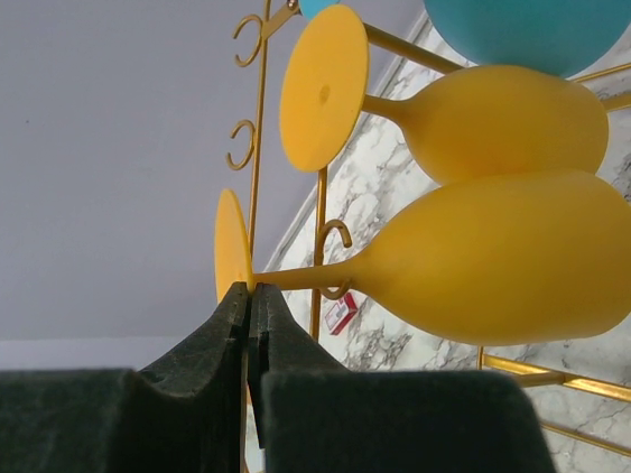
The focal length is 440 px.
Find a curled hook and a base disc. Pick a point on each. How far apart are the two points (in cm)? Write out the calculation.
Curled hook: at (246, 19), depth ≈ 58.1 cm
Base disc: at (328, 67), depth ≈ 19.3 cm
Gap in the image plane ≈ 22.3 cm
Depth gap = 58.1 - 19.3 = 38.8 cm
Total distance = √(gap in the image plane² + depth gap²) = √(22.3² + 38.8²) = 44.8 cm
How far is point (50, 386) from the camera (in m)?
0.034
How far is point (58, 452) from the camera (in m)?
0.030
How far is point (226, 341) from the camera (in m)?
0.093
